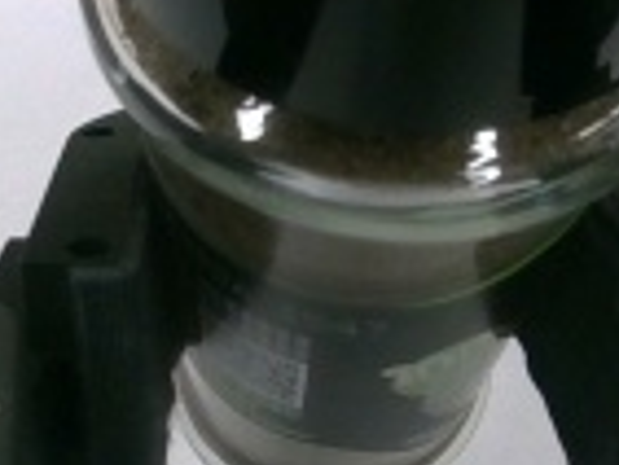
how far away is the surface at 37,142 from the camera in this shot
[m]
0.243
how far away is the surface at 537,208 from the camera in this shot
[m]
0.074
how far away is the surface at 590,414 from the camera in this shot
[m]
0.094
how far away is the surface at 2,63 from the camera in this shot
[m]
0.256
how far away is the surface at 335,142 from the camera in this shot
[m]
0.071
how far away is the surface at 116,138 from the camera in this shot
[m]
0.107
